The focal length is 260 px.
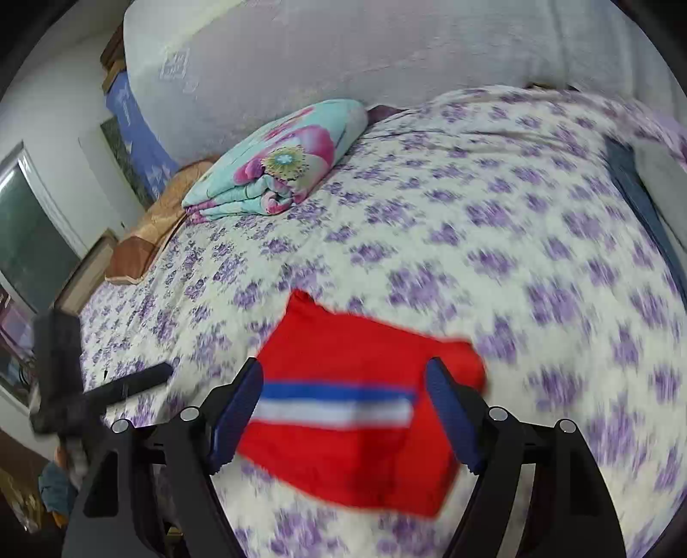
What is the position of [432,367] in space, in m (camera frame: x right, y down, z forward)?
(0.037, 0.032, 0.106)

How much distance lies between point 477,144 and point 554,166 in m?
0.170

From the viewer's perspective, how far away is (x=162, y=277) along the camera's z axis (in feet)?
1.684

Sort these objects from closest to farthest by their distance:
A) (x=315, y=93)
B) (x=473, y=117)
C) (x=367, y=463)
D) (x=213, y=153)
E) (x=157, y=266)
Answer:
(x=367, y=463), (x=473, y=117), (x=157, y=266), (x=315, y=93), (x=213, y=153)

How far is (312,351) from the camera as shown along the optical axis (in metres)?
0.243

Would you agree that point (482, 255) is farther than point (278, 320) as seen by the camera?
No

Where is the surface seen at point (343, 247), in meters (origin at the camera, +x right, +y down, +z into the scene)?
(-0.003, -0.065, 0.376)

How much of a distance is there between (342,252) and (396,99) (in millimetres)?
557

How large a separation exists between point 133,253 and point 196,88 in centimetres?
63.2

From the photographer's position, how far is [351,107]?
1.964 feet

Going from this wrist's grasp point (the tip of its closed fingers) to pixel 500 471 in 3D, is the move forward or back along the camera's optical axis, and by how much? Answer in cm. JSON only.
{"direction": "back", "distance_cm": 8.2}

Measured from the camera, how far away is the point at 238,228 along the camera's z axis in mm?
523

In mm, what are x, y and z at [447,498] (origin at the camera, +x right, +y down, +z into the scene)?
(76, 153, 142)

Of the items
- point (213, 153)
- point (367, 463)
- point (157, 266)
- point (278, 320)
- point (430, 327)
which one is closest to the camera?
point (367, 463)

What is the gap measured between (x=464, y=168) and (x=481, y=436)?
0.489m

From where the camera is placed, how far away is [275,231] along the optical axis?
0.441 m

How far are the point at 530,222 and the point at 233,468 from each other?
1.511ft

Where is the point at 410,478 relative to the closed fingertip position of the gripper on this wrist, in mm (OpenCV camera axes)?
(43, 90, 15)

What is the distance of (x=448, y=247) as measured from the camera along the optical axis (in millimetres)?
309

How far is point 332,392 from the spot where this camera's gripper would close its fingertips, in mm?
80

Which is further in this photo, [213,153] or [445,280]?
[213,153]

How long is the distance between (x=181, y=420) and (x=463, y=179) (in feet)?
1.591

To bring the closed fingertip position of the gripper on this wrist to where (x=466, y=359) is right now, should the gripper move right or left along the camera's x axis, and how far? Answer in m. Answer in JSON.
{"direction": "right", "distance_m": 0.086}

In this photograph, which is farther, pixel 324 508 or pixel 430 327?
pixel 430 327

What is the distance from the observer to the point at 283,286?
1.196 ft

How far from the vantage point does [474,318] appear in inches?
9.33

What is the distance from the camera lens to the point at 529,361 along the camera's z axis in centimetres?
18.8
